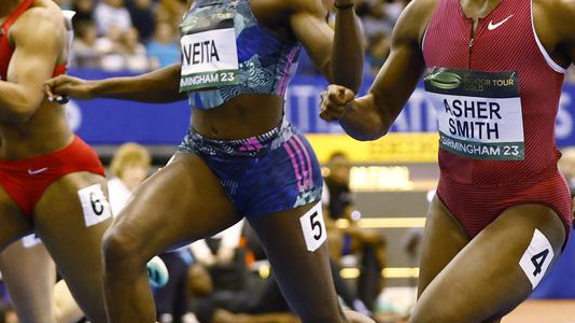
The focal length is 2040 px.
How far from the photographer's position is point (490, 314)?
6113 millimetres

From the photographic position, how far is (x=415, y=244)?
71.3 feet

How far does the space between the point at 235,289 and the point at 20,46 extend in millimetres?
11787

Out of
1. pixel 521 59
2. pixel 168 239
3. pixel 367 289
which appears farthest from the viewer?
pixel 367 289

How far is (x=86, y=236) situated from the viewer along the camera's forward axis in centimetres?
823

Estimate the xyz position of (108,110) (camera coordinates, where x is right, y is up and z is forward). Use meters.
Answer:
(-1.99, 0.57, 22.59)

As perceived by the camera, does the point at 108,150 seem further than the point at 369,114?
Yes

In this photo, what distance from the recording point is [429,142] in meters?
22.5

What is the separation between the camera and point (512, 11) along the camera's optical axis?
6332mm

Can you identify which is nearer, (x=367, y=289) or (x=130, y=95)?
(x=130, y=95)

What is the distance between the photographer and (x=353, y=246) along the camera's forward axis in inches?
786

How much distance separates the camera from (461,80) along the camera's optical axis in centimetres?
637

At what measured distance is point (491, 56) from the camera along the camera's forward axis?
633cm

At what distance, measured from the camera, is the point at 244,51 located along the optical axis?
765 cm

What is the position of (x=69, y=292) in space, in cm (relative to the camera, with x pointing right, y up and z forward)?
(-96, -57, 892)

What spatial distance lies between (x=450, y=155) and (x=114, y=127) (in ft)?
54.1

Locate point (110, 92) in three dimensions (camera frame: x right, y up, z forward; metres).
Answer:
(-0.68, 0.27, 7.82)

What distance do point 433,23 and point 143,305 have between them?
1.80m

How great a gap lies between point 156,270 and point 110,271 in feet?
4.77

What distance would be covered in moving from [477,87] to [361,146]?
1586 cm

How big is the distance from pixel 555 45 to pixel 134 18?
60.5 feet

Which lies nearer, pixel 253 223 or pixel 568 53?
pixel 568 53

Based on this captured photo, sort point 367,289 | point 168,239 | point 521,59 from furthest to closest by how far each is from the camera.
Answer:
point 367,289, point 168,239, point 521,59
